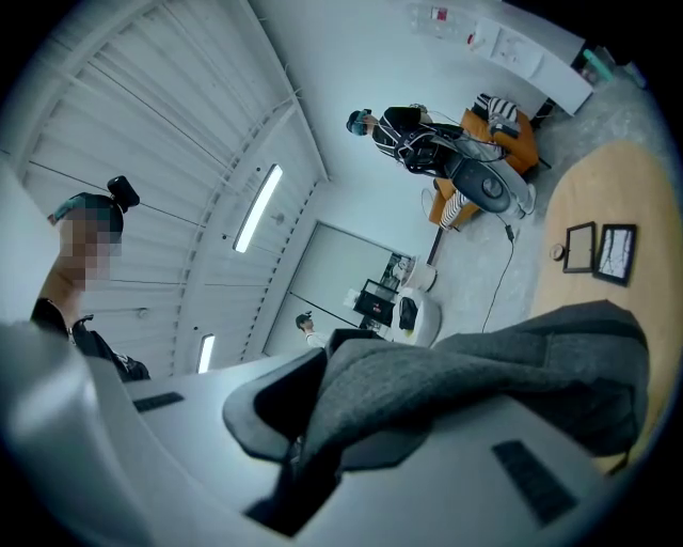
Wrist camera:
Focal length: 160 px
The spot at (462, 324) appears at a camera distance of 4 feet.
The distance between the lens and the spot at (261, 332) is 10 feet.
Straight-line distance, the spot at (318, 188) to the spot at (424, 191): 7 feet.
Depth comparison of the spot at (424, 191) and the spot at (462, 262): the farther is the spot at (424, 191).
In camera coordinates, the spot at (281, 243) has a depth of 10 feet.
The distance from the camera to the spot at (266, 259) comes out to 9 feet.
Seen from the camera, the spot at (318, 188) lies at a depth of 11 feet.
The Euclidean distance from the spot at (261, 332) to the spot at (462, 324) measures 11 feet.
